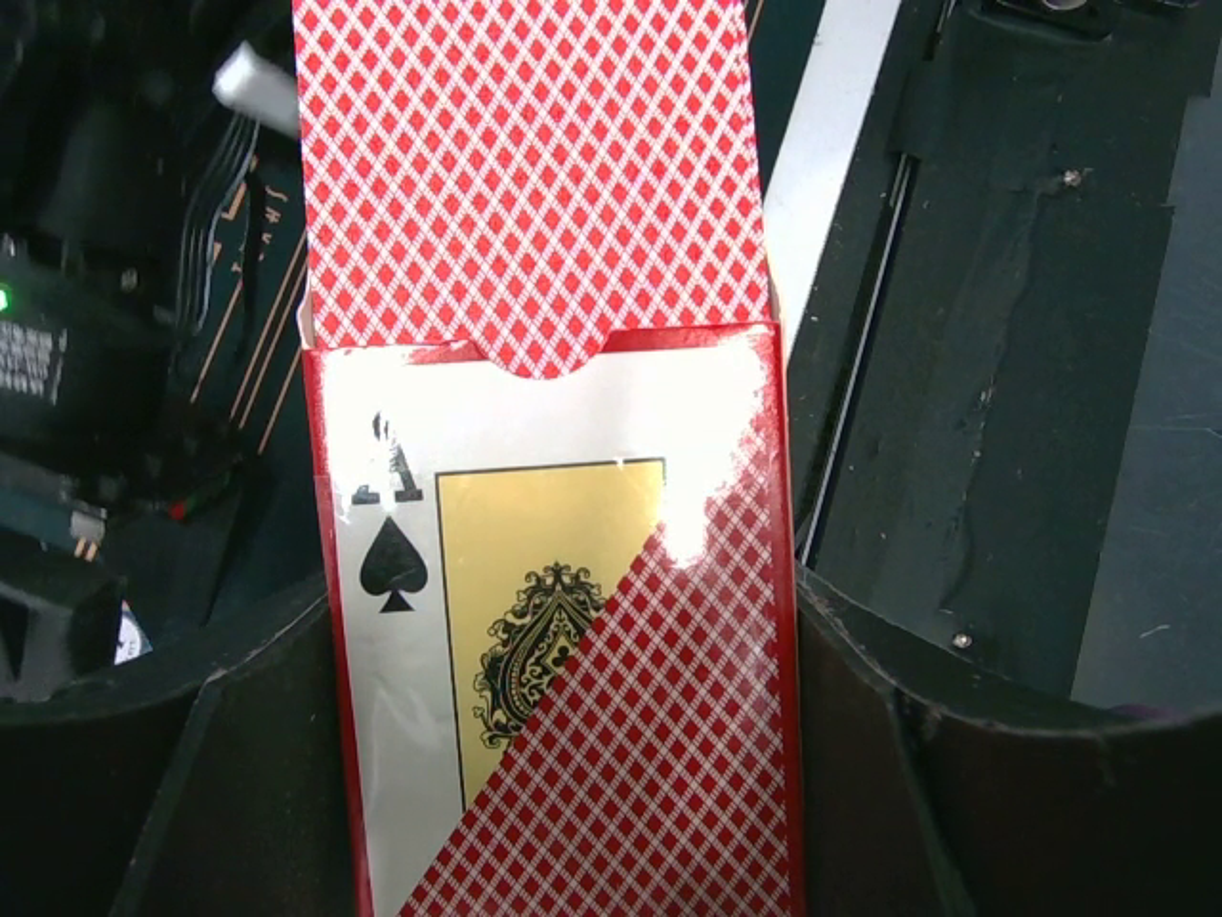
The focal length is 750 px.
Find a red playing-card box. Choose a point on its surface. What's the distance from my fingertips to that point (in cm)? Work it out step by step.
Where the fingertips would meet: pixel (581, 553), depth ≈ 14.9 cm
Red playing-card box: pixel (531, 182), depth ≈ 10.4 cm
Ahead = object depth - fingertip depth = 10.4 - 14.9 = -4.5 cm
Right of the fingertips ≈ -0.5 cm
Down from the fingertips ≈ -5.7 cm
Straight-line distance = √(ahead² + right² + down²) = √((-4.5)² + (-0.5)² + (-5.7)²) = 7.3 cm
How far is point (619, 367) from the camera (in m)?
0.102
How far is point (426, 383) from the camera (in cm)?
10.1
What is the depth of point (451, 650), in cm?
10.0
